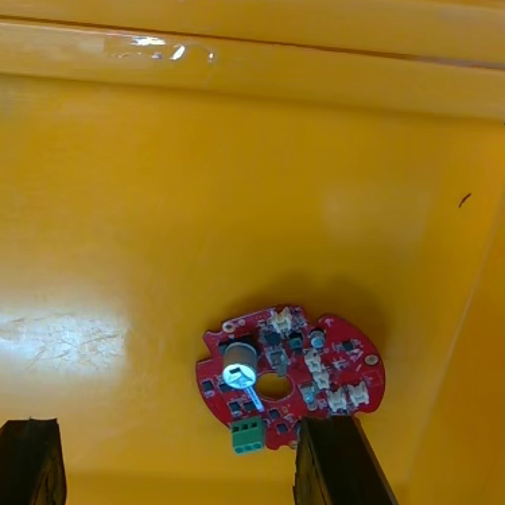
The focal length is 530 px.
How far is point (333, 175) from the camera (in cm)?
23.2
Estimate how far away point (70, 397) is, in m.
0.27
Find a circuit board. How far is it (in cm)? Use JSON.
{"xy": [325, 366], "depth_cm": 25.2}
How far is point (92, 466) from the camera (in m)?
0.29
